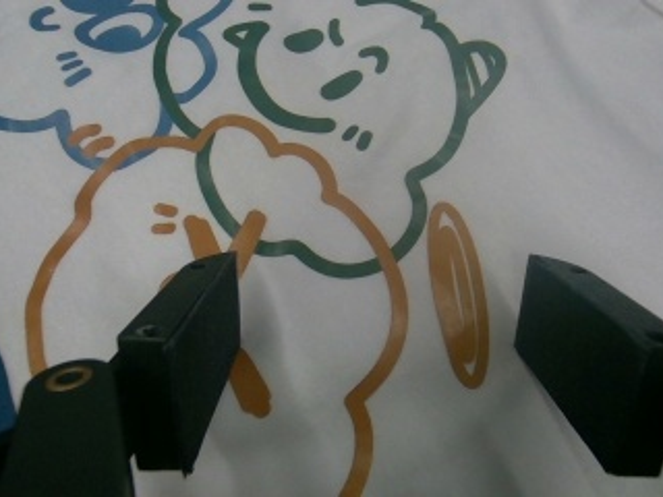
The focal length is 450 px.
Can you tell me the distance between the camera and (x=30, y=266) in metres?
0.111

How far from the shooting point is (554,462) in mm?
94

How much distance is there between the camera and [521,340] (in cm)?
10.1

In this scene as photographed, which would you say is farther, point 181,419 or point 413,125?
point 413,125

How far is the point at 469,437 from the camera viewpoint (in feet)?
0.314

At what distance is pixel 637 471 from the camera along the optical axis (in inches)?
2.42

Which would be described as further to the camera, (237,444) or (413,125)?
(413,125)

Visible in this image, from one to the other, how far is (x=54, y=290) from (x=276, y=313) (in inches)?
2.13

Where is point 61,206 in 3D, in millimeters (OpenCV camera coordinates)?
(-70, -11, 117)

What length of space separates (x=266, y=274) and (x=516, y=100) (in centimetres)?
8.7

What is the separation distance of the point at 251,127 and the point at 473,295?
74 mm

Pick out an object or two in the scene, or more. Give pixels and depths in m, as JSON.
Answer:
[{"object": "shirt", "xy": [624, 125], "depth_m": 0.125}]

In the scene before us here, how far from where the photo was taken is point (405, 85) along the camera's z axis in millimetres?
131

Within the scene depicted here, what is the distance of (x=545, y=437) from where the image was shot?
0.095 metres

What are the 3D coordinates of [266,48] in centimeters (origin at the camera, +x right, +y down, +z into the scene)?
(-2.0, -6.1, 13.7)

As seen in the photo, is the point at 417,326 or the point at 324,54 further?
the point at 324,54

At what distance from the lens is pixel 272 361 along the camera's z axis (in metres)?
0.102

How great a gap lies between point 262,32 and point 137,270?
8.2 cm
